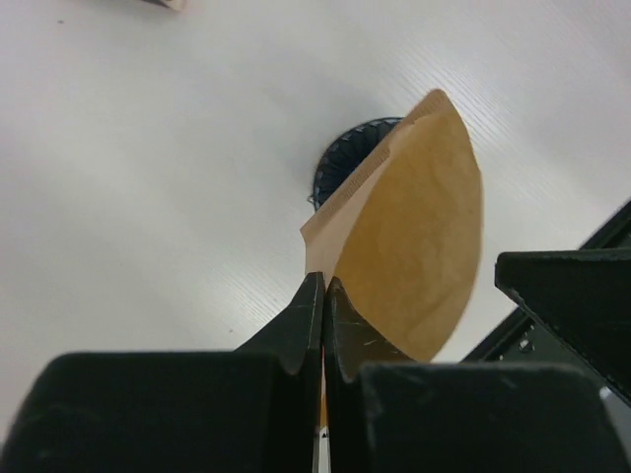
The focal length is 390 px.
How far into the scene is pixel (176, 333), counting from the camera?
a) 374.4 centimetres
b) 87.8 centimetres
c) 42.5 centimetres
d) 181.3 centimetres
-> c) 42.5 centimetres
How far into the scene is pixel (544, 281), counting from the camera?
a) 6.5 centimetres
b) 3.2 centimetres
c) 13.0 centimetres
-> c) 13.0 centimetres
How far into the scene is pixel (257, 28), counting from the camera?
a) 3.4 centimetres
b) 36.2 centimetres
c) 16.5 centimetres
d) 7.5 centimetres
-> b) 36.2 centimetres
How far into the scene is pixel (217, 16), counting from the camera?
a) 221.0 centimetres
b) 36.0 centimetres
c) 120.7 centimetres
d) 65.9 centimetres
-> b) 36.0 centimetres
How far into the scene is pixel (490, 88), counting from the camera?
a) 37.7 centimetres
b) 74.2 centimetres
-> a) 37.7 centimetres
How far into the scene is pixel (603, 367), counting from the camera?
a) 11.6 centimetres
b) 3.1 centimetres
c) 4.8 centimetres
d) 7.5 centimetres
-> a) 11.6 centimetres
